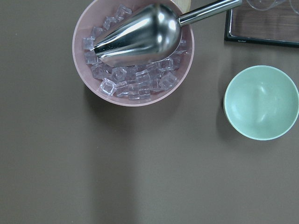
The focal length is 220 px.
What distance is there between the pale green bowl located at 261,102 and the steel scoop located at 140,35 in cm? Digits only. 27.5
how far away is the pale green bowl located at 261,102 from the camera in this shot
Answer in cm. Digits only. 43.3
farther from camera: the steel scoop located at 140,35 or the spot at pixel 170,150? spot at pixel 170,150
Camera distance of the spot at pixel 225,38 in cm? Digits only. 44.1
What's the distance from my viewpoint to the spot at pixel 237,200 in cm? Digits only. 43.1
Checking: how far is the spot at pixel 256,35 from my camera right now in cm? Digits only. 43.9
